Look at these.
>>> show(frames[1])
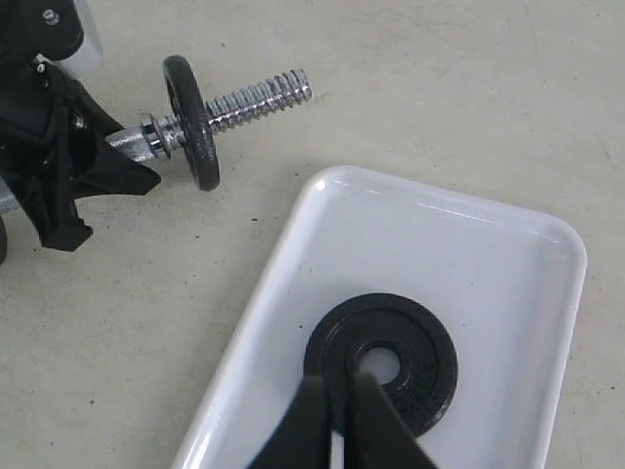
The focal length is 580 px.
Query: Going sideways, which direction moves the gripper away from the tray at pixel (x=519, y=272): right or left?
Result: Left
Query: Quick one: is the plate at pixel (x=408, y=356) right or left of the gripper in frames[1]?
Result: Right
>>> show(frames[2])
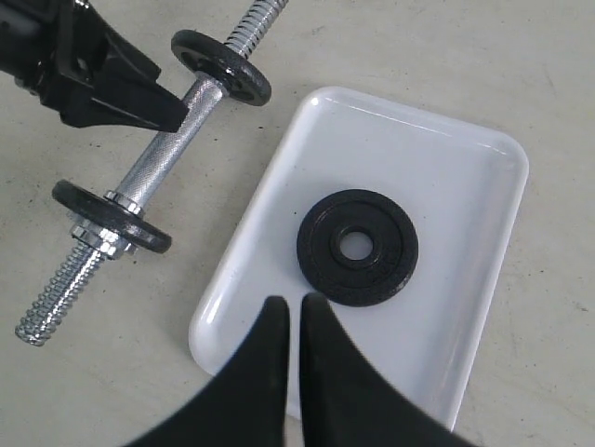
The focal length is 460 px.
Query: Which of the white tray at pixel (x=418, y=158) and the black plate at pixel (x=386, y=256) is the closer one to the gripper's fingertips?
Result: The black plate
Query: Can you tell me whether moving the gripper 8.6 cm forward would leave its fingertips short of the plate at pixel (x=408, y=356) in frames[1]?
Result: Yep
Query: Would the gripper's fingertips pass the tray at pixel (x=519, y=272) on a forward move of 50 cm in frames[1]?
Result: Yep
